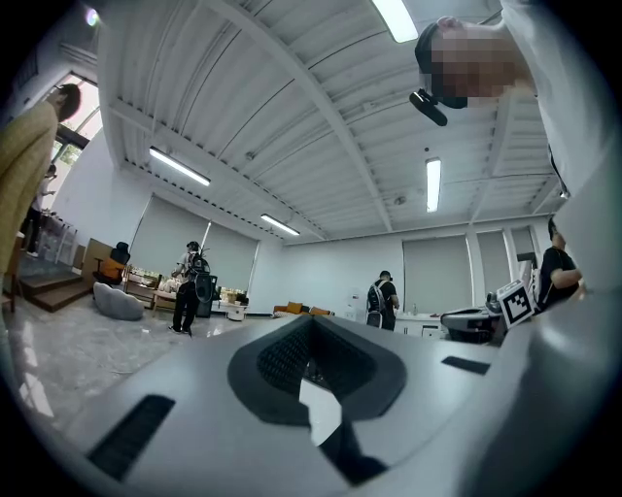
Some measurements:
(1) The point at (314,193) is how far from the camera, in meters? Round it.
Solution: 2.81 m.
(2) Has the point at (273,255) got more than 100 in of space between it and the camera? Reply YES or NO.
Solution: YES.
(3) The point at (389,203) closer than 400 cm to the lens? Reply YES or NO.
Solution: YES.
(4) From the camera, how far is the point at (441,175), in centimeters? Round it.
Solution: 175 cm.
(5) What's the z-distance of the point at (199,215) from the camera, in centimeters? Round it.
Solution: 353 cm.
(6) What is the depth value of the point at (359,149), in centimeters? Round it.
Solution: 165 cm.
